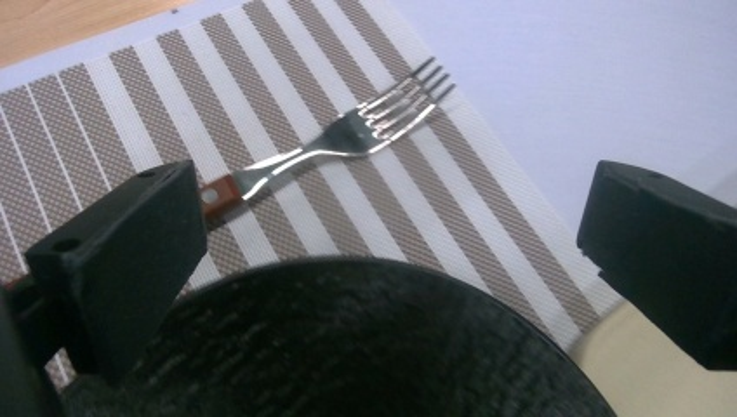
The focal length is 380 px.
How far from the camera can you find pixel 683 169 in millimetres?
187

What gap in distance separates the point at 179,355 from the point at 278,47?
0.143 meters

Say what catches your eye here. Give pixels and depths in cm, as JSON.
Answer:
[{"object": "black round plate", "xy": [348, 346], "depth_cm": 12.9}, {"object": "metal fork", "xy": [348, 145], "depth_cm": 17.2}, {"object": "brown-and-white striped placemat", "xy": [131, 96], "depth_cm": 17.1}]

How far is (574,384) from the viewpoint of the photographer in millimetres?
127

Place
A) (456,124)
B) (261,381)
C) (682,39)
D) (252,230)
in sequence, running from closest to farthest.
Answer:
(261,381)
(252,230)
(456,124)
(682,39)

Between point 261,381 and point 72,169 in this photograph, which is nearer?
point 261,381

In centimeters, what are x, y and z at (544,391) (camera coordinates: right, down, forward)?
(6.0, 6.3, 12.8)

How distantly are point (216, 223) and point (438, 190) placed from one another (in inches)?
3.81

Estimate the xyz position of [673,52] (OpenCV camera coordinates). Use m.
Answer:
(0.171, -0.087, 0.209)

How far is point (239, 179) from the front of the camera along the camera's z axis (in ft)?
0.530

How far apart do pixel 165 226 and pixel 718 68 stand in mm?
283

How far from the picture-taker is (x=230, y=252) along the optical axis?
0.152m

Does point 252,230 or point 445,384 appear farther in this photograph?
point 252,230

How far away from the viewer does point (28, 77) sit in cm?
16.9

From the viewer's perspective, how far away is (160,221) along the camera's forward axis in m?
0.071

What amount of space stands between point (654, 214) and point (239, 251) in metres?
0.136

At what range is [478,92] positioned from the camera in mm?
189

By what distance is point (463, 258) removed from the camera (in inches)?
6.37
